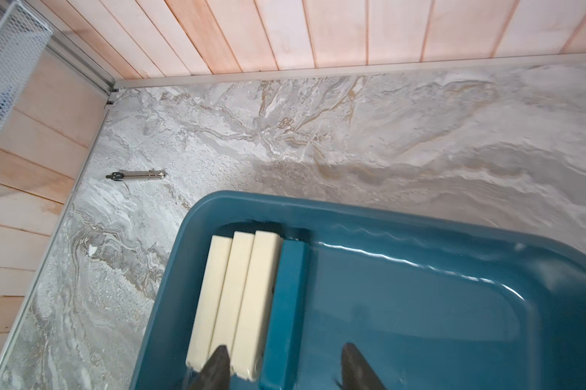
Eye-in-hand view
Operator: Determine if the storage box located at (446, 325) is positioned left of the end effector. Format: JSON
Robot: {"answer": false}
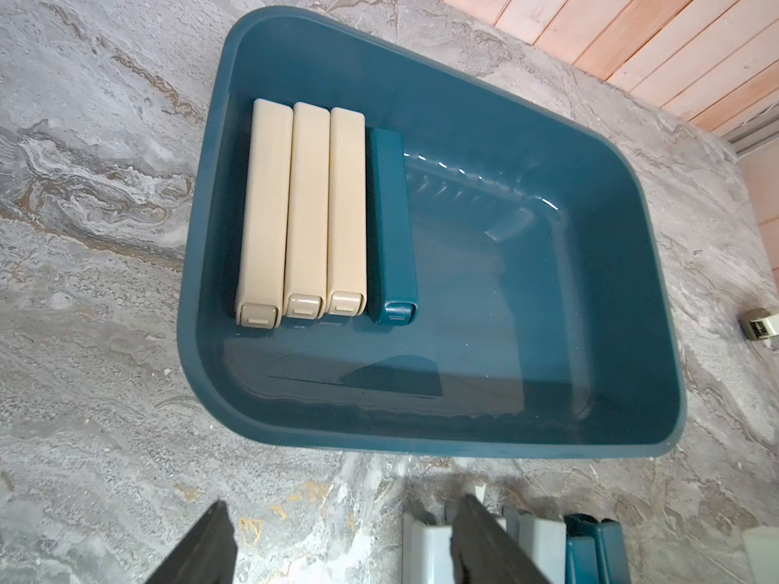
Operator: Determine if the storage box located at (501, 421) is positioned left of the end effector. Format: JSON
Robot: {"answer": false}
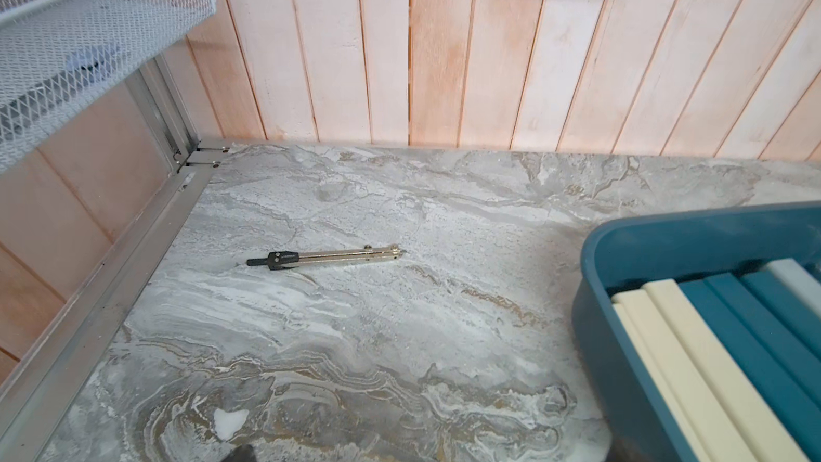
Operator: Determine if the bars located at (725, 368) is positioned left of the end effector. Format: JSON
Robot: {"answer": false}
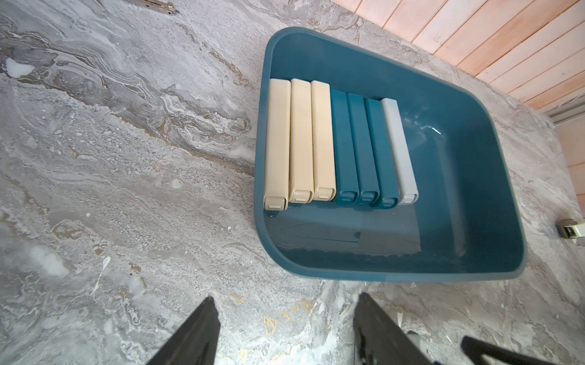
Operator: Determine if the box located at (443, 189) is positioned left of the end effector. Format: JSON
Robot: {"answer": false}
